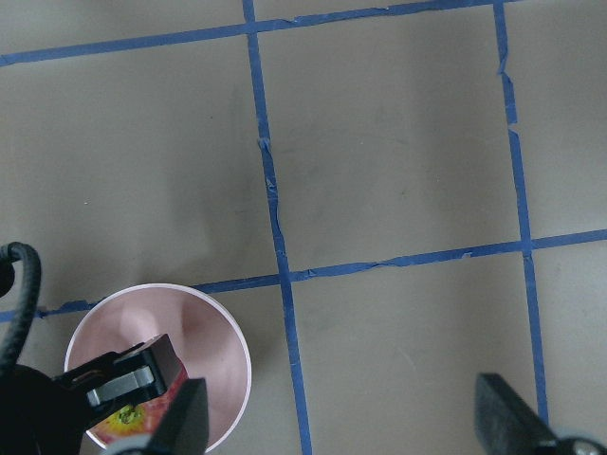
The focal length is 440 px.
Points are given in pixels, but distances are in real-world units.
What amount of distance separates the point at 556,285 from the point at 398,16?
30.1cm

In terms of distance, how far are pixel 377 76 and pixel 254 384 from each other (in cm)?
31.8

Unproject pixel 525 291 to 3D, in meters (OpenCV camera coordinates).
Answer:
(0.212, 0.065, 0.428)

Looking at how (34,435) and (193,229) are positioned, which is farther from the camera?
(193,229)

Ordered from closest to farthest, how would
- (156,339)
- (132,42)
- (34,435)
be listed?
(34,435) < (156,339) < (132,42)

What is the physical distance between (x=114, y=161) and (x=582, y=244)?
45.8 centimetres

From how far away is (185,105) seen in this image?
1.351 ft

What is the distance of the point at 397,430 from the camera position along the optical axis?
429 mm

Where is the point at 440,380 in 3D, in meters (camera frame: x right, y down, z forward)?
(0.128, 0.153, 0.428)

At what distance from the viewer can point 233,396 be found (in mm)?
386

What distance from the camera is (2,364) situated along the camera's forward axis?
0.217 metres

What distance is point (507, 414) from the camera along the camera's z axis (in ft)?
0.400

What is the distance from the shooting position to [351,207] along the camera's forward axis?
42.0 cm

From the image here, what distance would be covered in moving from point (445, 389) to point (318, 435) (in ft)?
0.434

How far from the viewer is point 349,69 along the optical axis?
415mm

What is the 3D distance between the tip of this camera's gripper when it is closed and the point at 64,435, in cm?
14.8

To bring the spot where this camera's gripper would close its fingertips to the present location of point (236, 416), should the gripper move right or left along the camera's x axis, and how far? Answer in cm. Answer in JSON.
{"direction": "left", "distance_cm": 6.9}

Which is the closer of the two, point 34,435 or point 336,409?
point 34,435

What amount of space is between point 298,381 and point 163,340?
0.182 m

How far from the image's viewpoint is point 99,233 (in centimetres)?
41.5

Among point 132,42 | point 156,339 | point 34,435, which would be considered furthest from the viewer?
point 132,42

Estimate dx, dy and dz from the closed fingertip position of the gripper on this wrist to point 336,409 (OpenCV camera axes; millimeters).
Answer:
(16, 120, 267)

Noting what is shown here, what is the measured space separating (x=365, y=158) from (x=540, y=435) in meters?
0.330

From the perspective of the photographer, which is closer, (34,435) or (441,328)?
(34,435)

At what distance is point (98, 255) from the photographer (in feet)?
1.363

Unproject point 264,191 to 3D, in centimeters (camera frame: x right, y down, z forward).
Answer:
(-4.3, -3.1, 41.7)

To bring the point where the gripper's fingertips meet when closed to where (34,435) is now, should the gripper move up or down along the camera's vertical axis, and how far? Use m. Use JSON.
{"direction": "down", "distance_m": 0.036}
